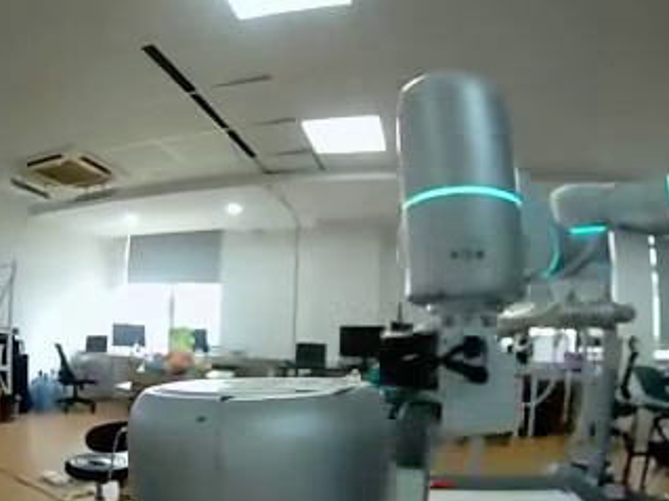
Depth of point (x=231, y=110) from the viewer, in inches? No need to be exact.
121in

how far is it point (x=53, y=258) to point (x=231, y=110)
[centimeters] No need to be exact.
342cm

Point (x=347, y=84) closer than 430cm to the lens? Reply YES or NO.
YES

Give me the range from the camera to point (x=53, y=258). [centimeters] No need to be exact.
478cm

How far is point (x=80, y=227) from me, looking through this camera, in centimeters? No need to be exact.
512cm

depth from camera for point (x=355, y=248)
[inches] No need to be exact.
202in

